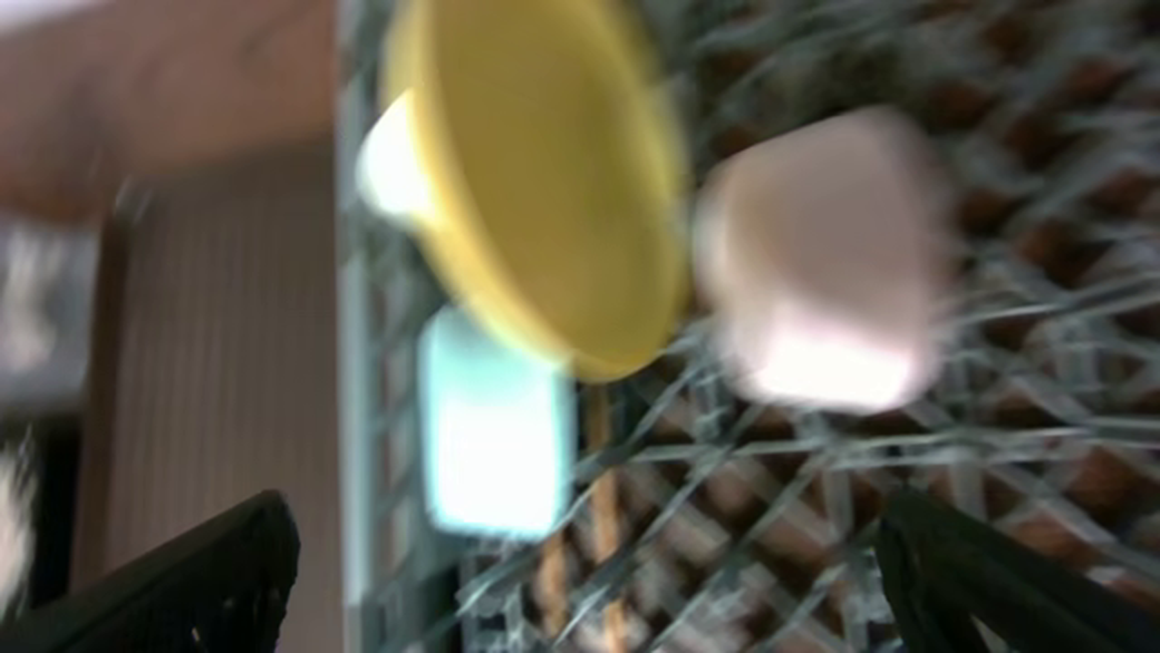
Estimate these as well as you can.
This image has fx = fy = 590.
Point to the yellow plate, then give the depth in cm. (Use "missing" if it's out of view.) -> column 526, row 164, 21.0 cm
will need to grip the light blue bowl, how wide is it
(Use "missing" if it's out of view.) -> 6.2 cm.
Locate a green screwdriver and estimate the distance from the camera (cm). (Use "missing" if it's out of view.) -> missing
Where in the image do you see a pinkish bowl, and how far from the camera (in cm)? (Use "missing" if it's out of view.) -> column 825, row 254, 18.8 cm
